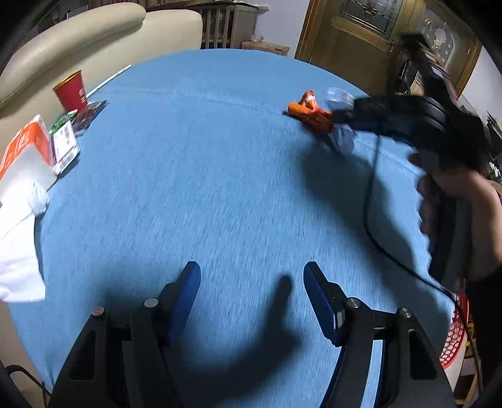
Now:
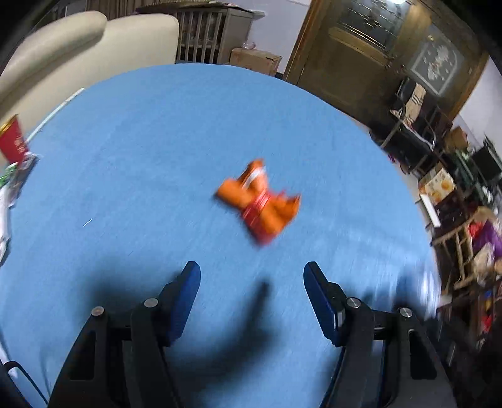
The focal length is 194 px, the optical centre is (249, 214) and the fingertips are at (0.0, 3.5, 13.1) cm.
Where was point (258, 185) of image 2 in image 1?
[312, 104]
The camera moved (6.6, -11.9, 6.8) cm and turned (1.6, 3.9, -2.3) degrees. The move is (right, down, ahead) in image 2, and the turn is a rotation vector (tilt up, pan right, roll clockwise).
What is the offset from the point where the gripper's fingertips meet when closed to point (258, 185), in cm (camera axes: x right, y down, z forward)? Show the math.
Match in image 1: (312, 104)
Lens distortion: too large to triangulate
Estimated depth ~ 17.8 cm
Right of the camera = (x - centre x) * depth / focal length = (258 - 249) * 17.8 / 194 = 0.8 cm
Down from the camera = (y - centre y) * depth / focal length = (185 - 214) * 17.8 / 194 = -2.7 cm
From the fingertips = (right, down, depth) - fingertips = (0.8, -2.7, 17.8) - (0.0, 3.5, 13.1) = (0.8, -6.2, 4.7) cm
Is that point where the fingertips would close? no
